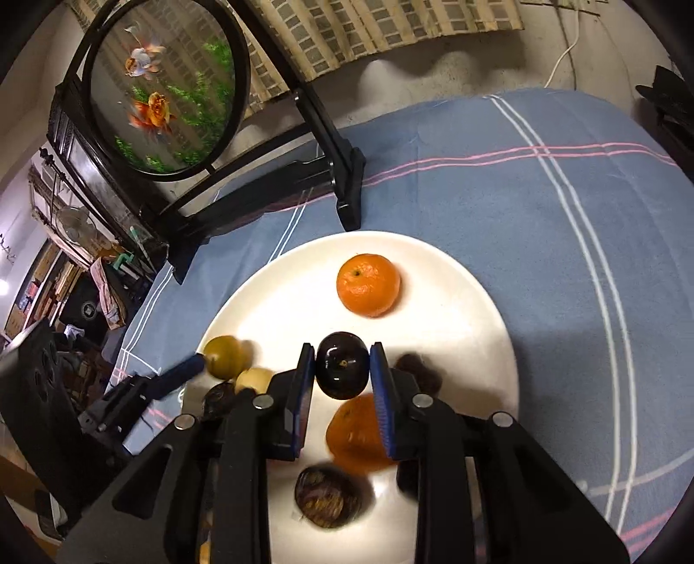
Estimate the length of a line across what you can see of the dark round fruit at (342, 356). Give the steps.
Physical span: about 3.3 cm
Edges: (342, 331), (342, 400)
Apparent span = 400 - 331 = 69 px
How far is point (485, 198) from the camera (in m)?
0.20
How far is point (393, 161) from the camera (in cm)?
29.9
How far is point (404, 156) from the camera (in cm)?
29.2
